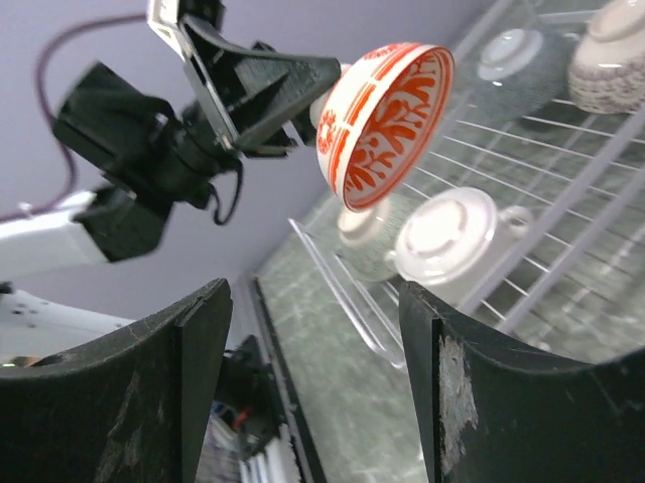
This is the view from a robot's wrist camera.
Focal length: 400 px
what is distance of the handle @ (517, 218) to the camera
(in mm) Leave out the unit.
=> 330
Could you tell me how far apart point (411, 459) and the handle @ (517, 218) really are in mm? Leave out the unit.
=> 238
Answer this for the image: point (601, 289) closer to the camera than point (482, 431)? Write 1 for yes and 0 for no.
=> 0
